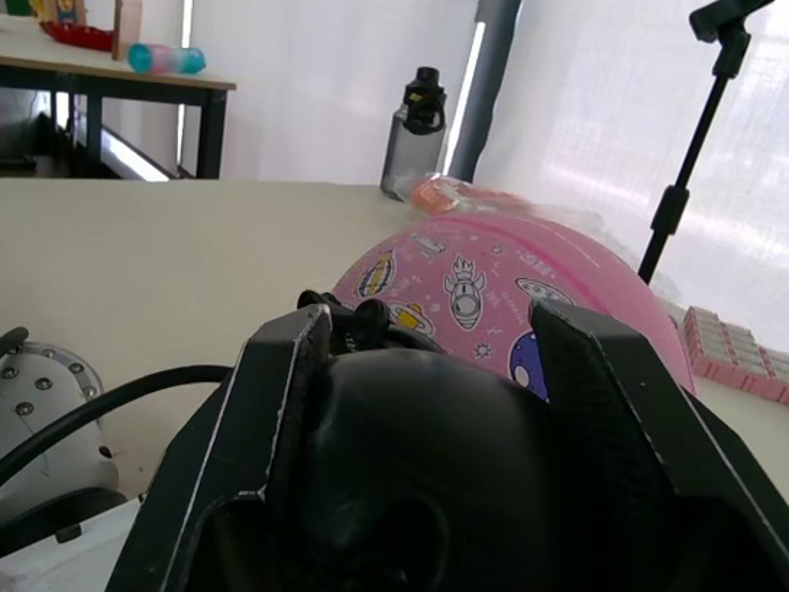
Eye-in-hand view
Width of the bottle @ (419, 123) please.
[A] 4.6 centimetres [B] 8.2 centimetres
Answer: B
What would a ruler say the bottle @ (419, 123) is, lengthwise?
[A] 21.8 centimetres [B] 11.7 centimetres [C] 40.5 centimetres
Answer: A
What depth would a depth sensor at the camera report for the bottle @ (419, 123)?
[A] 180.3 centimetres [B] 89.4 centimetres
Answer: B
